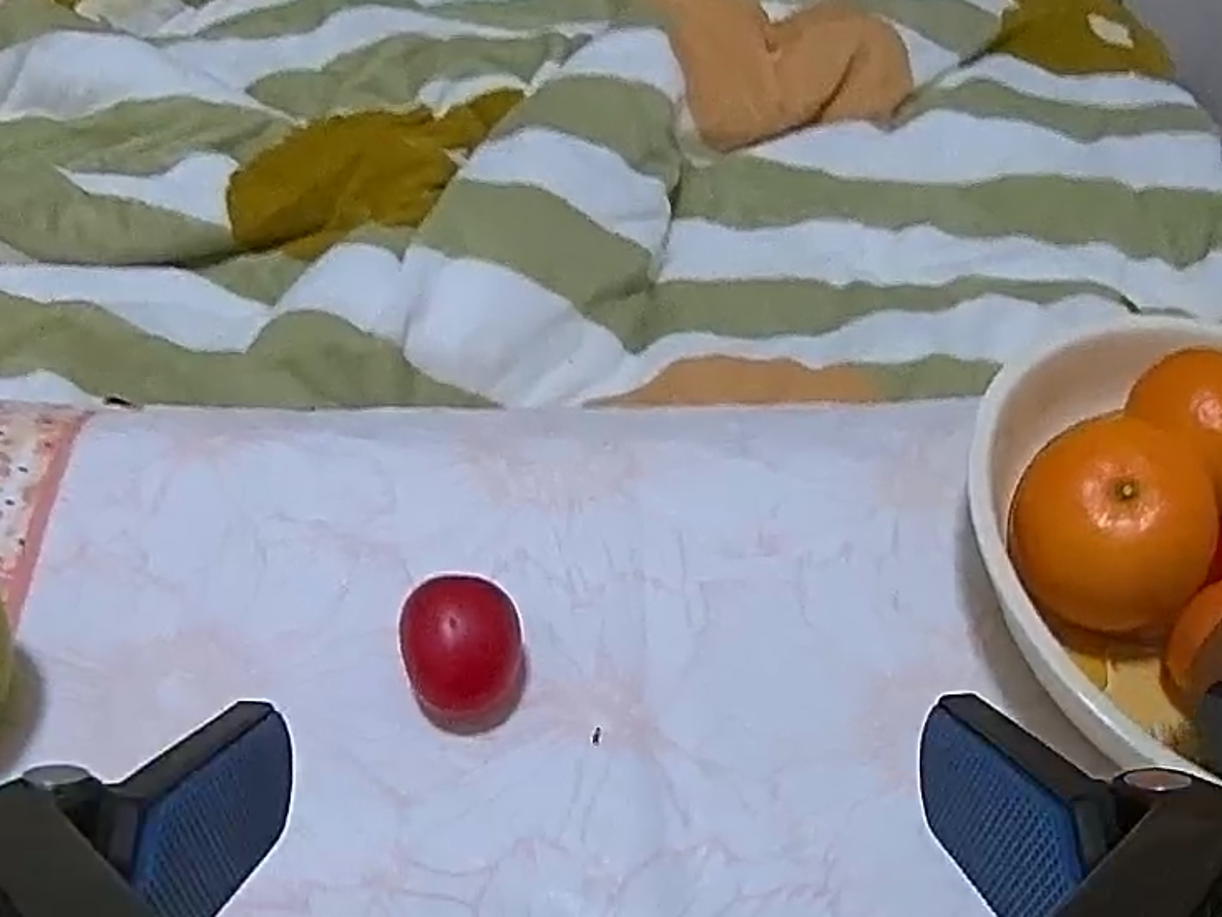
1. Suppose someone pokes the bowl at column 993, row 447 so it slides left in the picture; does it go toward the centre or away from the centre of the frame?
toward the centre
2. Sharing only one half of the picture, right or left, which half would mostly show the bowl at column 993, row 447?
right
